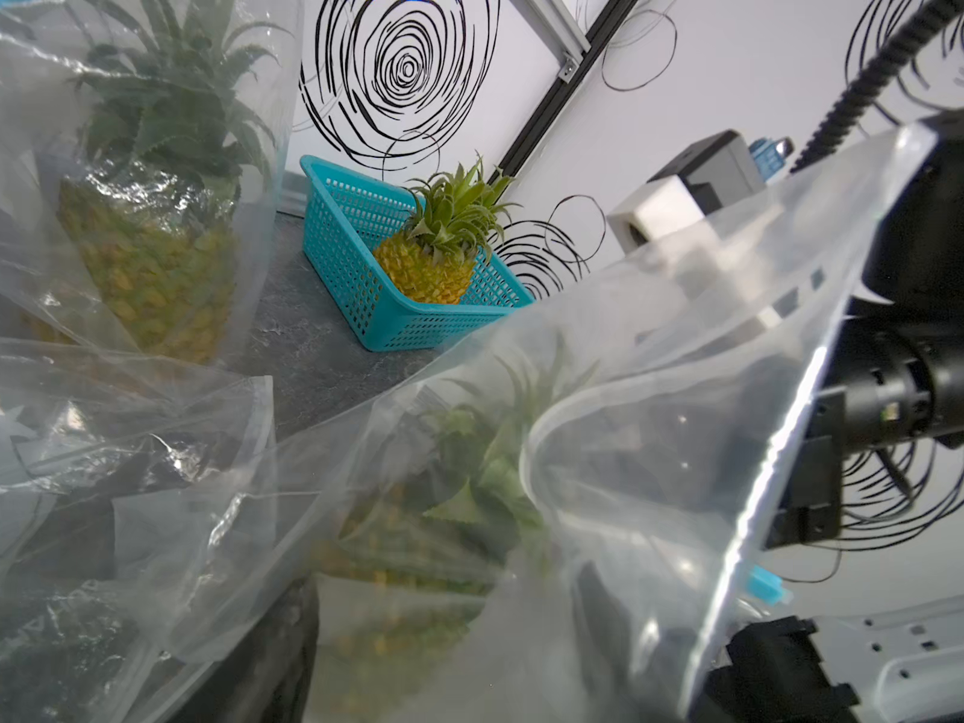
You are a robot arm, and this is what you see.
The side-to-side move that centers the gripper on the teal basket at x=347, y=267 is 4.4 inches left.
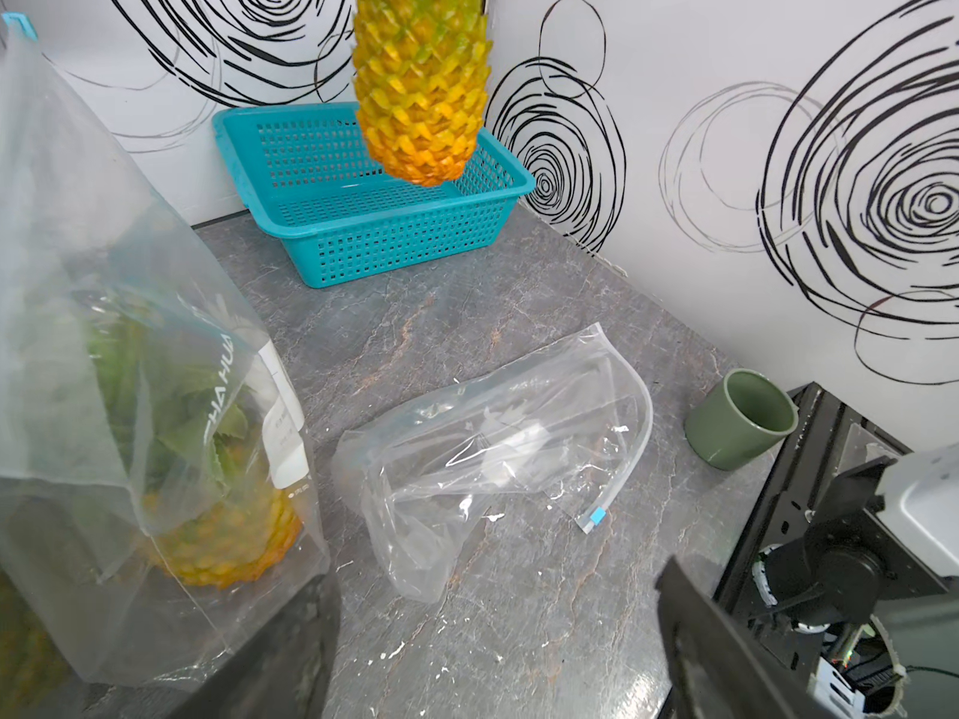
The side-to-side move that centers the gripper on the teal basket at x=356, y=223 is 5.8 inches left.
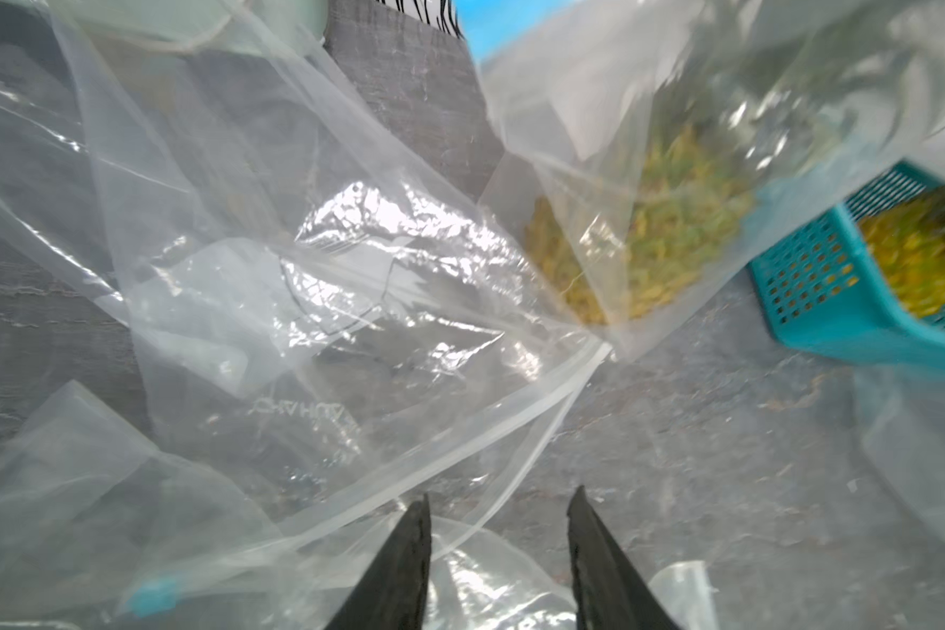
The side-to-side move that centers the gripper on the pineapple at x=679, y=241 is 3.8 inches right.
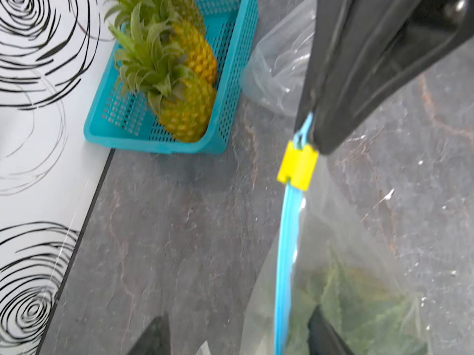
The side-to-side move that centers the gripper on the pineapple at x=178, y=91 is 3.0 inches left.
